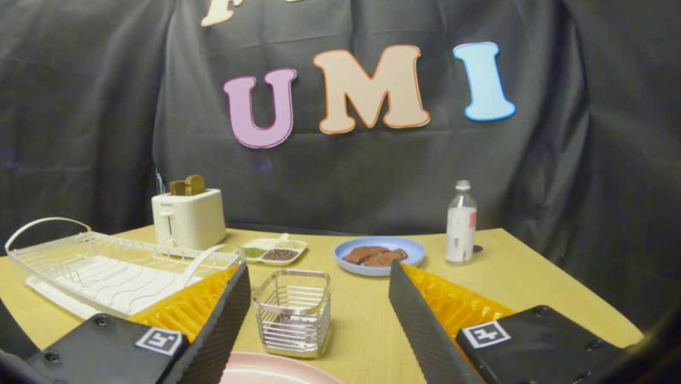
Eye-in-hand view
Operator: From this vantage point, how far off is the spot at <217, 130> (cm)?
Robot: 99.6
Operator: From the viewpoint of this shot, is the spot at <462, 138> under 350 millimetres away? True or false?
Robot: false
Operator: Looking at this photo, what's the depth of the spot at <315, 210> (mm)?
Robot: 973
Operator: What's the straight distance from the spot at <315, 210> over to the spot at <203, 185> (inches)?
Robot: 15.7
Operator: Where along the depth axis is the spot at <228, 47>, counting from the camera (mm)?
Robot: 934
